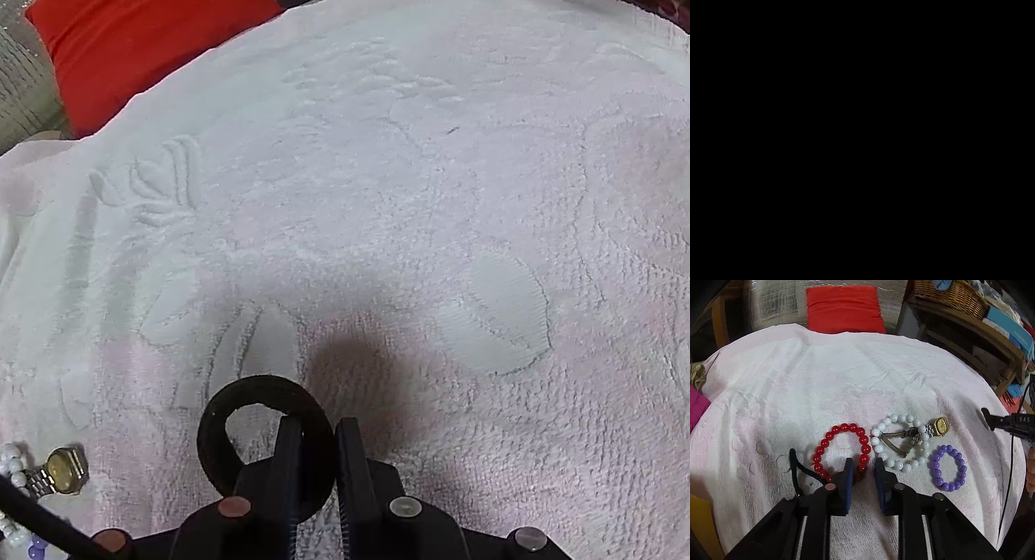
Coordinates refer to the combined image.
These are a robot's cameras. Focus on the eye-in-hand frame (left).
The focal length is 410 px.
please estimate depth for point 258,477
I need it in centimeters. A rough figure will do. 9 cm
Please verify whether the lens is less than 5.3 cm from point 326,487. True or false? false
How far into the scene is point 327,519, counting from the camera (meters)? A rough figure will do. 0.12 m
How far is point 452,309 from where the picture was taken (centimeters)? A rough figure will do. 15 cm
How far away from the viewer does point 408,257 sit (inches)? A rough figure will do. 6 in
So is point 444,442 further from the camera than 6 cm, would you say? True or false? true
